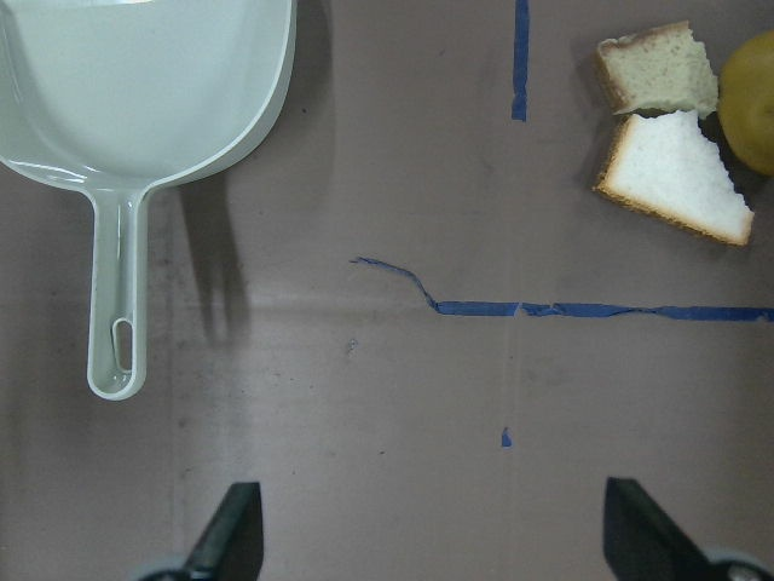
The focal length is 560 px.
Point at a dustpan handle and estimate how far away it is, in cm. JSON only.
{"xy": [119, 269], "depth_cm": 34.5}
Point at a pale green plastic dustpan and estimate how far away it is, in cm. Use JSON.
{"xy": [133, 97], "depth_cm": 40.4}
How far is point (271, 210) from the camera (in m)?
0.408
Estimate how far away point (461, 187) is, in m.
0.402
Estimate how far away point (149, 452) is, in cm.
42.4
